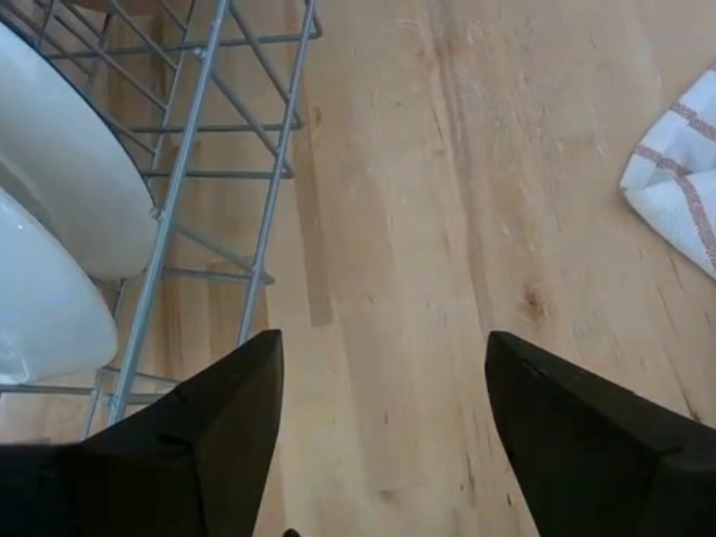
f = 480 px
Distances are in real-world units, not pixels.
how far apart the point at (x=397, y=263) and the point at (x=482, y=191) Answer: About 2.7 inches.
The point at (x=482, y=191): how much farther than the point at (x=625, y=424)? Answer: About 9.6 inches.
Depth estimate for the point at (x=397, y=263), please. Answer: About 12.1 inches.
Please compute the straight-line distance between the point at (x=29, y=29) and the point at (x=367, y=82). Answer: About 13.5 inches.
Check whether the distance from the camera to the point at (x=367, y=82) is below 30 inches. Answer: Yes.
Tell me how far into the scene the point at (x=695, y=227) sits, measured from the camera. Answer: About 10.4 inches.
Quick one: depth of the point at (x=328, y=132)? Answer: About 13.4 inches.
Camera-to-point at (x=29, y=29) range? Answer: About 17.1 inches.
